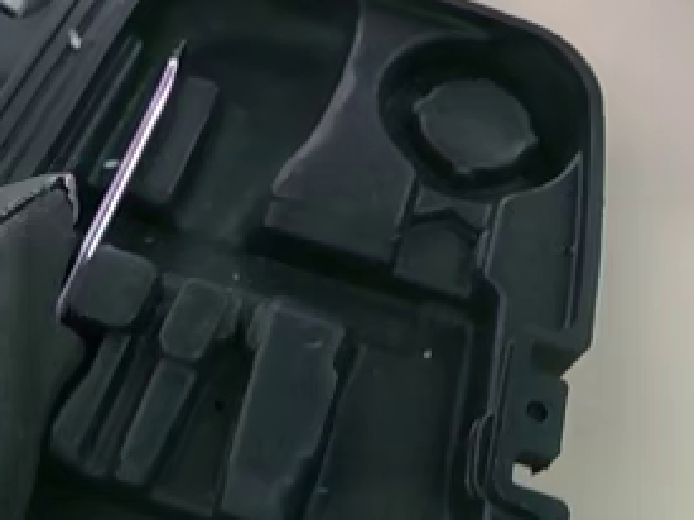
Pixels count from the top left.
The surface at (x=195, y=286) and the surface at (x=581, y=251) sit about 96 mm from each other.
The surface at (x=117, y=203) appears at a camera distance of 248 mm.
From the surface at (x=326, y=437) to the surface at (x=543, y=410) it is 49 mm.
The depth of the surface at (x=521, y=92) is 294 mm.
In camera coordinates, the surface at (x=326, y=437) has a depth of 231 mm.
